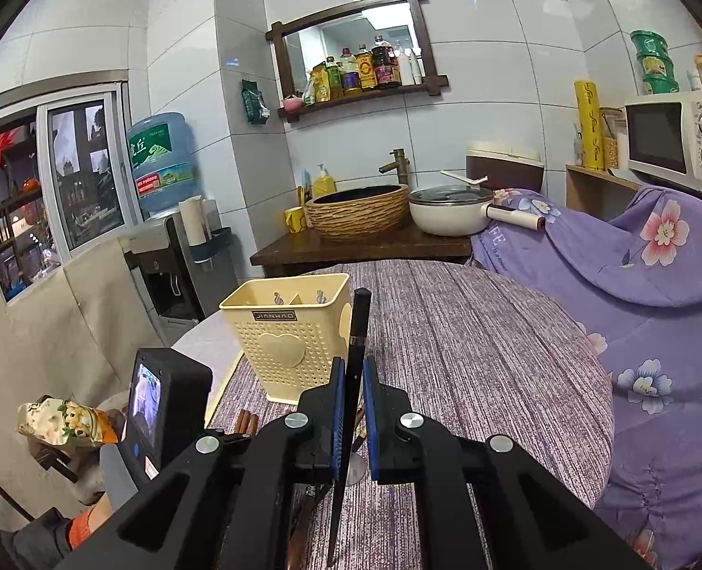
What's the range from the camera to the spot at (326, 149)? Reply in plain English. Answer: Looks like 1.245 m.
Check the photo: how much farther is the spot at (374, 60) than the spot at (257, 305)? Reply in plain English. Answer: It's 0.541 m farther away.
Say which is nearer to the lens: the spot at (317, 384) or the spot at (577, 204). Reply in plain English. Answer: The spot at (317, 384) is closer.
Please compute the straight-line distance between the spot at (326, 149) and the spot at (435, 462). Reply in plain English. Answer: I'd say 1.369 m.
